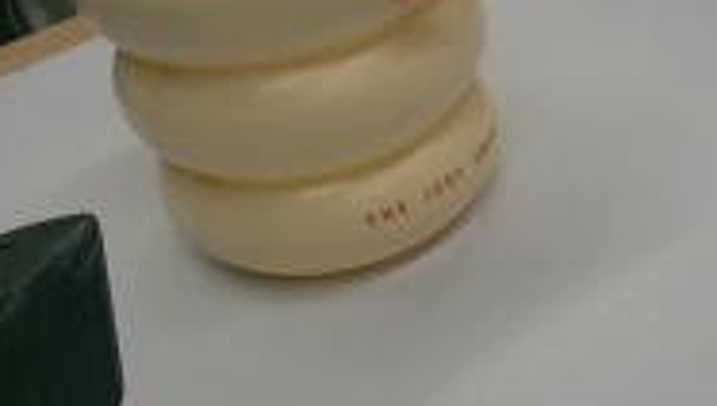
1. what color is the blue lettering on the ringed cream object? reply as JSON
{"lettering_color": "red", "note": "the lettering is red, not blue"}
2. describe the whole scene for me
A glossy cream object made of stacked rounded rings stands on a white surface, with small red lettering around its lowest ring. A dark green, angular object pokes in at the lower left. There's a light brown edge and something dark in the top left corner, and the image is a bit blurry.
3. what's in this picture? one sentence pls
A shiny cream-colored object with bulging rings and red text near its base sits on a white surface, next to part of a dark green object.
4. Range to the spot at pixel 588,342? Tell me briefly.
19.3 centimetres, roughly.
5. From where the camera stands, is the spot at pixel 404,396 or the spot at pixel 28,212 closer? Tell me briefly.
The closer one is the spot at pixel 404,396.
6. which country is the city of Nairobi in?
Kenya
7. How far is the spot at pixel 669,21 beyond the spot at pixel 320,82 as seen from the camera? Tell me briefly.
12.3 centimetres farther.
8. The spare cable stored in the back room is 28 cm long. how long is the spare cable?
28 cm
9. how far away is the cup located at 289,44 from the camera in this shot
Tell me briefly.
Close to 19.0 centimetres.
